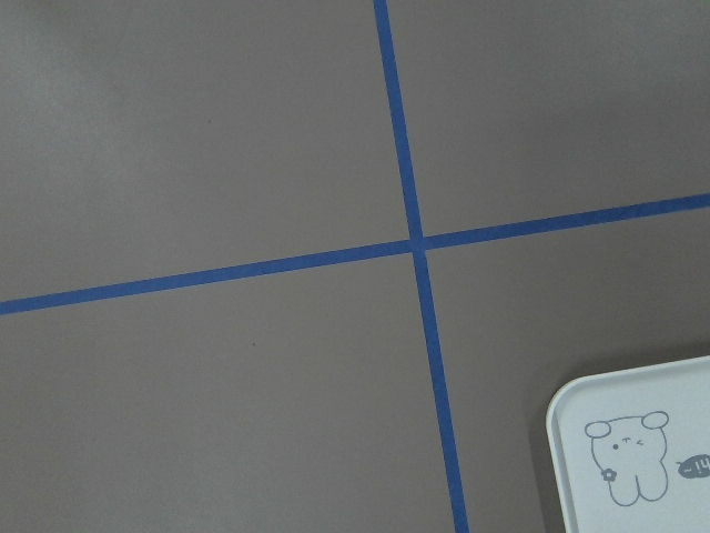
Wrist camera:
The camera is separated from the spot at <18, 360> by 40.0 cm.
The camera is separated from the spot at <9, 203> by 40.5 cm.
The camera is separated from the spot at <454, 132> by 38.7 cm.
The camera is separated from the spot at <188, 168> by 39.8 cm.
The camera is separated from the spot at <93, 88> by 40.5 cm.
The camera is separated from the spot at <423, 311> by 38.3 cm.
